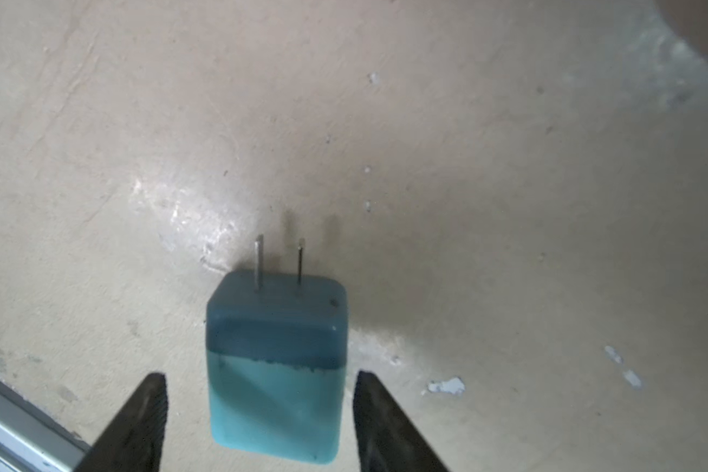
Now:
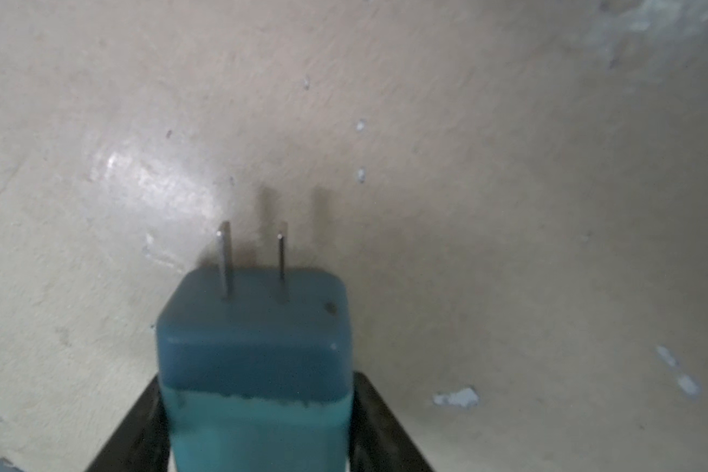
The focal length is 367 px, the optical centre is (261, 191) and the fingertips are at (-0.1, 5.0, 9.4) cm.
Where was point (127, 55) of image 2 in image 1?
[198, 116]
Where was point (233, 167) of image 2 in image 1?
[272, 198]
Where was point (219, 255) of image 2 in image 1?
[254, 259]
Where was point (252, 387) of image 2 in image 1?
[273, 355]
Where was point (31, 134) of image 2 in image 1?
[123, 171]
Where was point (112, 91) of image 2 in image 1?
[185, 141]
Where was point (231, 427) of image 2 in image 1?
[257, 385]
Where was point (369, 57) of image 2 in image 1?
[373, 122]
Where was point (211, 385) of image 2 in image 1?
[244, 352]
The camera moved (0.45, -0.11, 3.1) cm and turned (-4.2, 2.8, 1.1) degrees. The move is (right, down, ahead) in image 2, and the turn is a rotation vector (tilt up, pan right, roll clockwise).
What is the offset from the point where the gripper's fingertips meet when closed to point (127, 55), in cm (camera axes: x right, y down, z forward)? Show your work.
In image 1: (198, 116)
Lens distortion: small
Without the rotation = (198, 116) rotated by (4.2, -2.8, -1.1) degrees = (176, 88)
Disparity in x = 176 - 127 = 49 px
Pixels from centre = 176 - 261 = -85 px
Depth = (focal length * move right - pixels from centre * move ahead) / disparity = (367 * 0.45 - (-85) * 3.1) / 49 = (165.15 - (-263.5)) / 49 = 428.65 / 49 = 8.7 cm
Right of the camera ≈ -3.2 cm
Down from the camera ≈ -3.0 cm
Offset = (right, down, depth) - fingertips = (-3.2, -3.0, 8.7) - (-0.1, 5.0, 9.4) = (-3.1, -8.0, -0.7) cm
Between the fingers? no
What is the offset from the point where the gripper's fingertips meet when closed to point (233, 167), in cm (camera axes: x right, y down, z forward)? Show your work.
In image 1: (272, 198)
Lens distortion: small
Without the rotation = (272, 198) rotated by (4.2, -2.8, -1.1) degrees = (254, 171)
Disparity in x = 254 - 233 = 21 px
Pixels from centre = 254 - 261 = -7 px
Depth = (focal length * move right - pixels from centre * move ahead) / disparity = (367 * 0.45 - (-7) * 3.1) / 21 = (165.15 - (-21.7)) / 21 = 186.85 / 21 = 8.9 cm
Right of the camera = (x - centre x) * depth / focal length = (233 - 261) * 8.9 / 367 = -0.7 cm
Down from the camera = (y - centre y) * depth / focal length = (167 - 191) * 8.9 / 367 = -0.6 cm
Offset = (right, down, depth) - fingertips = (-0.7, -0.6, 8.9) - (-0.1, 5.0, 9.4) = (-0.6, -5.6, -0.5) cm
Between the fingers? no
